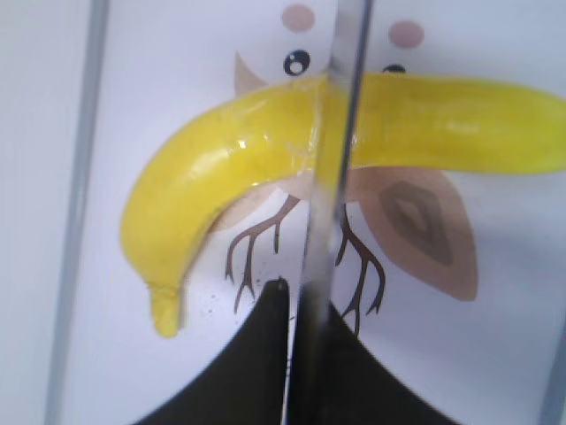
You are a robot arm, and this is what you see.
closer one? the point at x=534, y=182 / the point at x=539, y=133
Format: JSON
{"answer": "point at x=539, y=133"}
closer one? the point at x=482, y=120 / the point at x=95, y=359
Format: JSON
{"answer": "point at x=482, y=120"}
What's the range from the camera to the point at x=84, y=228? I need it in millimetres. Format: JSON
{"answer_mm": 199}
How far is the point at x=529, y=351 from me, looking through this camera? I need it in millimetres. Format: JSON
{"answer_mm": 179}
